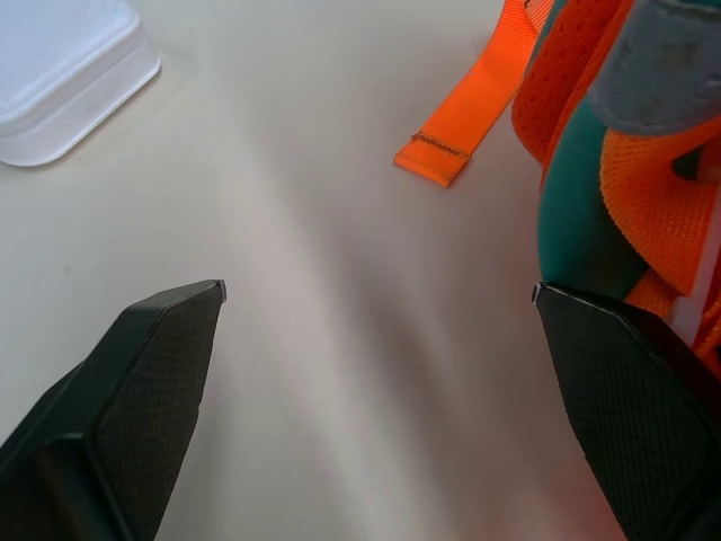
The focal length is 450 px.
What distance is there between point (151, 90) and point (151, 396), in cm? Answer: 17.1
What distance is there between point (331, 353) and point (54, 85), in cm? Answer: 13.8
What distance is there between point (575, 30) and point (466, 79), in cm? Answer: 10.8
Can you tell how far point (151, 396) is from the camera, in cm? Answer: 6.6
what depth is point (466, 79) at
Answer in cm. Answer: 18.9
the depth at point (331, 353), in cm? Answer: 12.7
